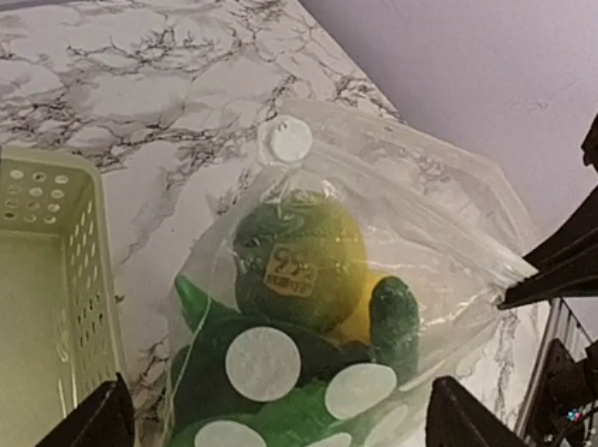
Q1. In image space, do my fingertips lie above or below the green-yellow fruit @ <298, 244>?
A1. Below

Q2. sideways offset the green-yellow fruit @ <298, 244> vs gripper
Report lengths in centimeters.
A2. Right: 0.8cm

